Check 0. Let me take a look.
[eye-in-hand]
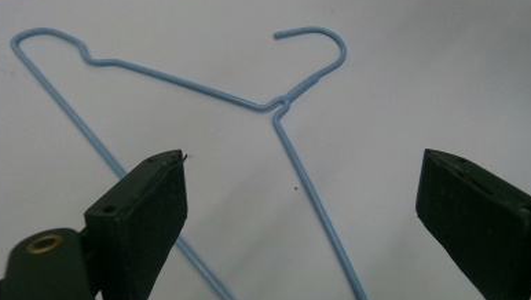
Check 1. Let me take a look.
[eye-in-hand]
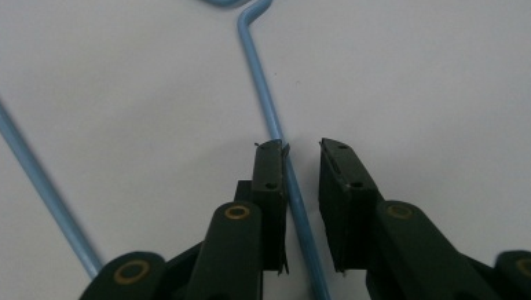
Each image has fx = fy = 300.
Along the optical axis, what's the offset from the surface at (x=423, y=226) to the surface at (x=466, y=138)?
by 4.8 centimeters
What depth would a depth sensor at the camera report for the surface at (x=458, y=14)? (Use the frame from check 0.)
26.8 centimeters from the camera.
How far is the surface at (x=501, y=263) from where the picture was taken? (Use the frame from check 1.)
The surface at (x=501, y=263) sits about 5.7 centimeters away.
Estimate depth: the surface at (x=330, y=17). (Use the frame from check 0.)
Looks like 26.4 centimeters.
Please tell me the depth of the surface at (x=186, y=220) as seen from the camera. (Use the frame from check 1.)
Looks like 10.8 centimeters.
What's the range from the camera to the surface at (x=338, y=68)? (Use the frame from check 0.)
Approximately 23.5 centimeters.
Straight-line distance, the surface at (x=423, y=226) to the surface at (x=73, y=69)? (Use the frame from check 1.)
~13.5 centimeters
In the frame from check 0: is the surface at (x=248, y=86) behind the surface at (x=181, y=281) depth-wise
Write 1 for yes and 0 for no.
1
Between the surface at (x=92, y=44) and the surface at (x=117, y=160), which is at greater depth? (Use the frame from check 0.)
The farther one is the surface at (x=92, y=44).
